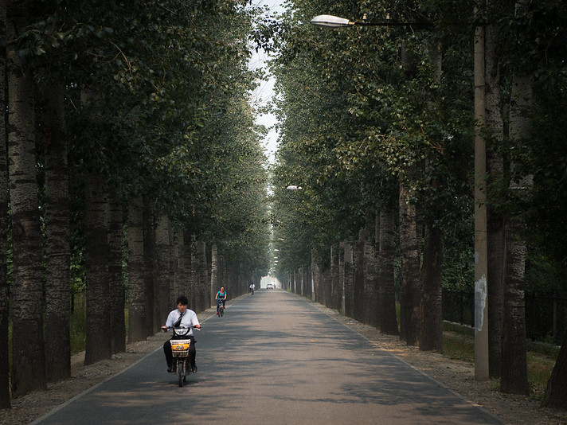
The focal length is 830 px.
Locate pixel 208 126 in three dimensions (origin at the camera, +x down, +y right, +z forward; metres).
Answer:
(-3.40, -2.96, 32.52)

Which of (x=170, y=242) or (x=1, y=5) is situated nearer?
(x=1, y=5)

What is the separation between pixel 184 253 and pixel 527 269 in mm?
23505

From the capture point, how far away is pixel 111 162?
18796 mm

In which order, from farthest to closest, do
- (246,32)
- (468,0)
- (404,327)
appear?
(246,32), (404,327), (468,0)

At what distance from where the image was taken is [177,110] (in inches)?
665

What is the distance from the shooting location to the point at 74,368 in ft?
65.3

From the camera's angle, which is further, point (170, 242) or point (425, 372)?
point (170, 242)

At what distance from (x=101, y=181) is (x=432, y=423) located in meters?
11.6

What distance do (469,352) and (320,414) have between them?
509 inches

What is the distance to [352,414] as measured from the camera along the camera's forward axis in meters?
11.8

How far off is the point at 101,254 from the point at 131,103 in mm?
3745

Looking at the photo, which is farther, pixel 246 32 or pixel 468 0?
pixel 246 32

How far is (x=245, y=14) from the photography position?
34.1 metres

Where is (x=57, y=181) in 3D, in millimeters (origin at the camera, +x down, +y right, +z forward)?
(-609, -4483, 16403)

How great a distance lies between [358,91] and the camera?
2471cm

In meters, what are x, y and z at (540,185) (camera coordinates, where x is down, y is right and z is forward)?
(-0.40, 3.82, 12.31)

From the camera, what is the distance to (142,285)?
27.5m

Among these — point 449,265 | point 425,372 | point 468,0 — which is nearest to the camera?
point 468,0

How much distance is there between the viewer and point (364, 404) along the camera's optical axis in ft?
42.3

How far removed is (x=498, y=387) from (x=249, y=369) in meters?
5.48

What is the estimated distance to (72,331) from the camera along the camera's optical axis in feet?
100

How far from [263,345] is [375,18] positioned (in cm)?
1039
